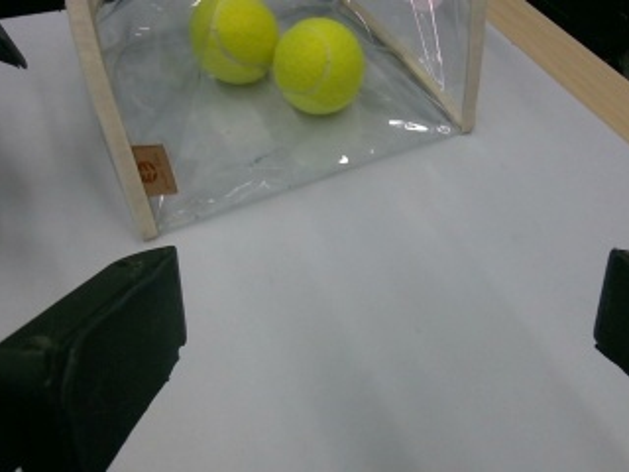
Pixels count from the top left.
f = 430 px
Would the small brown label go between two walls 0.04 meters apart? Yes
how long the small brown label is in m? 0.030 meters
Would you say the bag or the small brown label is farther from the camera? The bag
